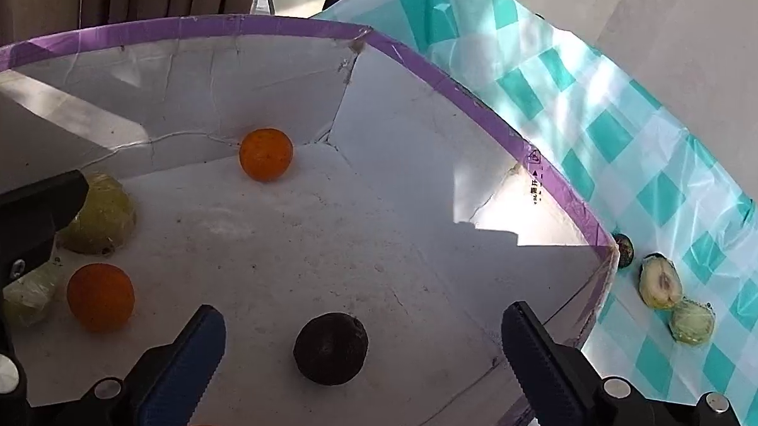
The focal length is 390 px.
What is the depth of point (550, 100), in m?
0.422
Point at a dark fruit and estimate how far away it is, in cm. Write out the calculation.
Position in the image: (330, 348)
Edges: (297, 337), (364, 359)
Size in the image = √((364 − 297)² + (359 − 337)²) = 71 px
Physical size ≈ 3.6 cm
Distance = focal length × physical size ÷ size in the image = 390 × 3.6 ÷ 71 = 19.8 cm
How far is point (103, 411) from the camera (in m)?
0.057
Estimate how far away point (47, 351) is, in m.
0.144
